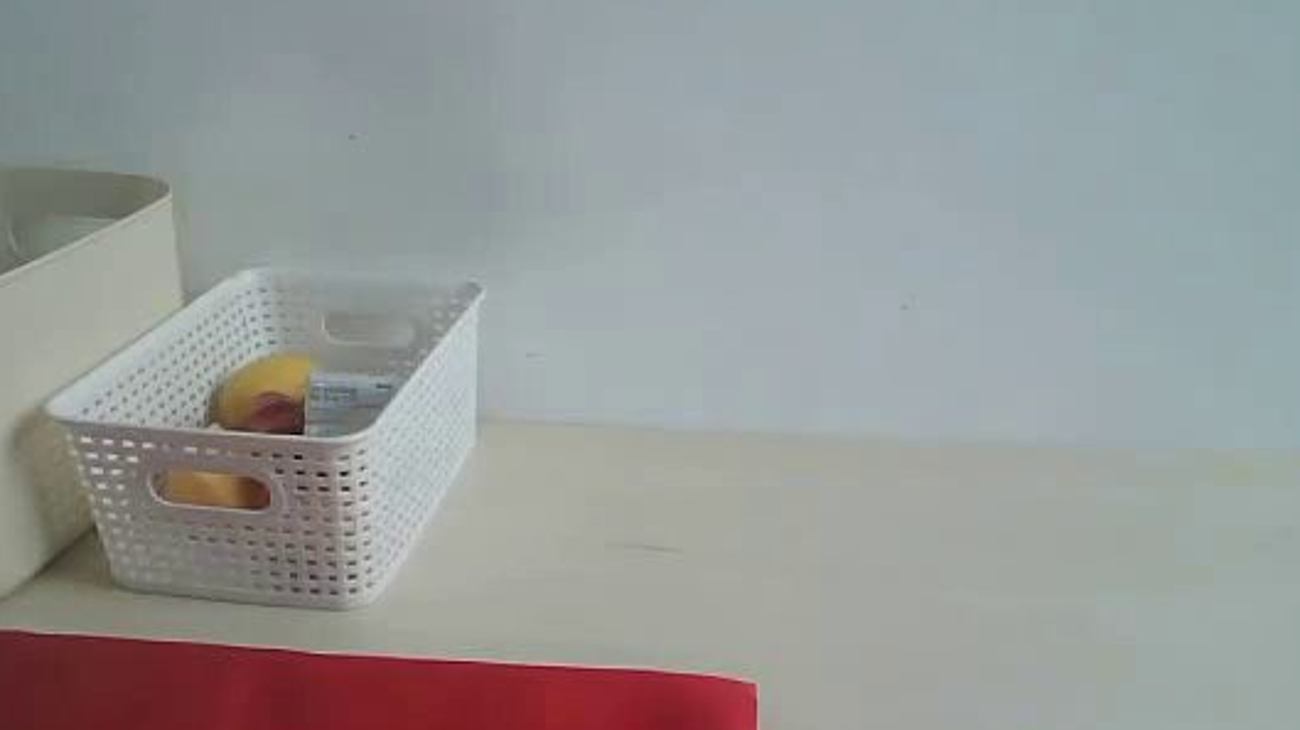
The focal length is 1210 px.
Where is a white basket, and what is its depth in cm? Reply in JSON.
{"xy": [355, 497], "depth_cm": 51.9}
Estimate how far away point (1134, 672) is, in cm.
50.9
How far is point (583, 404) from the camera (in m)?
0.721
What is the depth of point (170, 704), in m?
0.465
